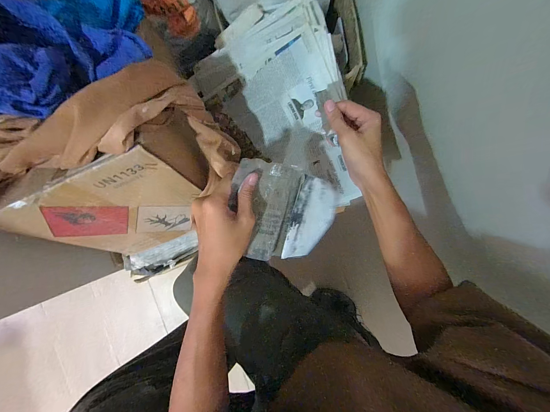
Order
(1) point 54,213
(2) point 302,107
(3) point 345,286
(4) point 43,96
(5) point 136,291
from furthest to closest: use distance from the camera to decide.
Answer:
1. (5) point 136,291
2. (3) point 345,286
3. (2) point 302,107
4. (1) point 54,213
5. (4) point 43,96

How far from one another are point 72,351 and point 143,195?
2.831ft

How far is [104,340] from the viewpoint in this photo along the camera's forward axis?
2.670 ft

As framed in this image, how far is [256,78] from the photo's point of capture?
423mm

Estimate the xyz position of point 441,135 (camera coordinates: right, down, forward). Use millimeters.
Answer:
(265, -113, 377)

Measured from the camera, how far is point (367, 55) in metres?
0.501

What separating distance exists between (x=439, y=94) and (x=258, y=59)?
11.57 inches

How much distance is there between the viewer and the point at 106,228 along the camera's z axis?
395 mm

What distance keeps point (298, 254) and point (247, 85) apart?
0.318 m

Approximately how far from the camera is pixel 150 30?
429 mm

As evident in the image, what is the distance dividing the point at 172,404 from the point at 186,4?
0.623 metres

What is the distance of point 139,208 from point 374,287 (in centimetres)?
62.3

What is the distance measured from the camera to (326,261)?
0.729m

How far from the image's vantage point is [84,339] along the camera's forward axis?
815mm

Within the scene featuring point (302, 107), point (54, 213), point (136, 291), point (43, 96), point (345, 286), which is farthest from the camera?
point (136, 291)

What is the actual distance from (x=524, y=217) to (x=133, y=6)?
587mm

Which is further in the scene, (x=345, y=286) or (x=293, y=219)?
(x=345, y=286)

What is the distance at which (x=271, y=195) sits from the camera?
325mm

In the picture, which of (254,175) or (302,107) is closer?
(254,175)

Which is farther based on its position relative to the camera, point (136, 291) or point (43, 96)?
point (136, 291)

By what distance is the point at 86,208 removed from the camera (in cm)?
34.3

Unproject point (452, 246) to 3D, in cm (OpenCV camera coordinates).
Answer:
(32.3, 7.4, 43.2)

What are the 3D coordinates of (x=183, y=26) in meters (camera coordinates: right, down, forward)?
(-0.175, -0.343, 0.453)
